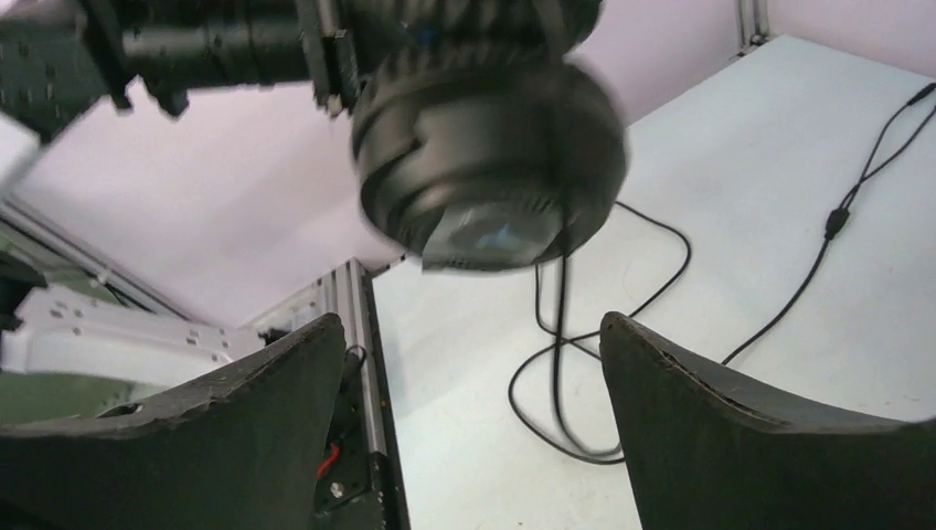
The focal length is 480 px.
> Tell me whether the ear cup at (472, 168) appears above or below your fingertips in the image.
above
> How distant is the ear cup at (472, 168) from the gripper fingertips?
about 47 mm
